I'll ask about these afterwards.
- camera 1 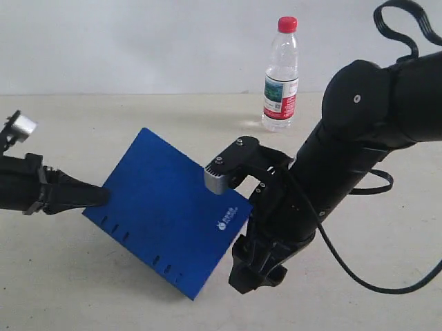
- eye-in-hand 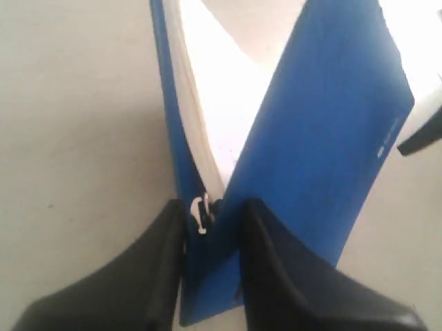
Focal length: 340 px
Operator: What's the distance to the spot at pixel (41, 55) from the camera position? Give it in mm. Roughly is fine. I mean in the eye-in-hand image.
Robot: I'd estimate 199 mm.
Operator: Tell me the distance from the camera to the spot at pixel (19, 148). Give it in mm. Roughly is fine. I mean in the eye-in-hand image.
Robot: Its depth is about 173 mm.
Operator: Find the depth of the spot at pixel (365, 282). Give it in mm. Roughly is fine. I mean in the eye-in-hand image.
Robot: Roughly 294 mm.
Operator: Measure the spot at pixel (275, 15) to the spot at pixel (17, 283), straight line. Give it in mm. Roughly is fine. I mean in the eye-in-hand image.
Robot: It's about 350 mm.
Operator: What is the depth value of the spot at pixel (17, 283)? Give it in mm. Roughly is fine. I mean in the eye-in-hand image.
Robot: Roughly 151 mm from the viewpoint.
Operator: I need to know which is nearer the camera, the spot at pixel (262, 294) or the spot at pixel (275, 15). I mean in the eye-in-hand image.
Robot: The spot at pixel (262, 294) is closer.
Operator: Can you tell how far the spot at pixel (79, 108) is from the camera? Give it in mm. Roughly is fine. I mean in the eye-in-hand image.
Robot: 200 mm or so.
